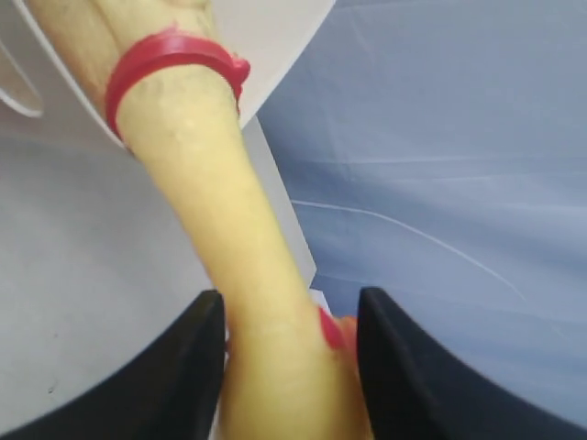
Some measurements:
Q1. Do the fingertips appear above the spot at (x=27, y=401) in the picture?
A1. yes

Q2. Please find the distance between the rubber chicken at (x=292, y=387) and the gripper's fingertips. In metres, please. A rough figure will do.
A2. 0.02

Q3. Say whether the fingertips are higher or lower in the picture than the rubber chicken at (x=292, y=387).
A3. higher

